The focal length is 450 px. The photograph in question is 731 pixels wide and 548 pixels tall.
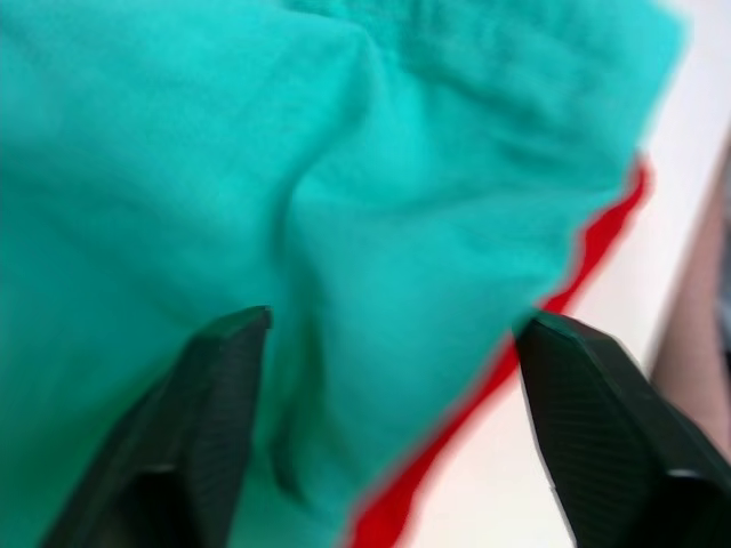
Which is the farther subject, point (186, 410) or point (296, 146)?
point (296, 146)

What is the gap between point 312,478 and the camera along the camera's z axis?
0.092 metres

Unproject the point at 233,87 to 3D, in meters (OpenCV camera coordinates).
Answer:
(-0.029, -0.040, 0.097)

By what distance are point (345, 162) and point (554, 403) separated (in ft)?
0.216

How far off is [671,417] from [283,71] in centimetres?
9.8

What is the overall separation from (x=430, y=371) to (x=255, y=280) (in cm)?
4.3

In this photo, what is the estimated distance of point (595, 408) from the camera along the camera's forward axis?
7.0 cm

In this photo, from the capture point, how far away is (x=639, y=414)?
6.2 centimetres

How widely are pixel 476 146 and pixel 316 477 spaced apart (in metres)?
0.083

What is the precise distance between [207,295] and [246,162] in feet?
0.100

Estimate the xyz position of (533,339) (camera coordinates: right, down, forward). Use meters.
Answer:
(0.034, 0.014, 0.089)

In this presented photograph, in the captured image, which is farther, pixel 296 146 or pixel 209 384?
pixel 296 146

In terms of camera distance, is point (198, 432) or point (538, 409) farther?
point (538, 409)

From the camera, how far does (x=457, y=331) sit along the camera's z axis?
0.291ft

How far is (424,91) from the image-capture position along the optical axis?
0.108 metres

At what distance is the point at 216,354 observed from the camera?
0.237 feet

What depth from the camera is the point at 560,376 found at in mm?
81

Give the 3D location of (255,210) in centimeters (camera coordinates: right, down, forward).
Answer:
(-2.4, -1.3, 9.9)

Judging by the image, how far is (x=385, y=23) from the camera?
10.8cm

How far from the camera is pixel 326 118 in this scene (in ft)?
0.339
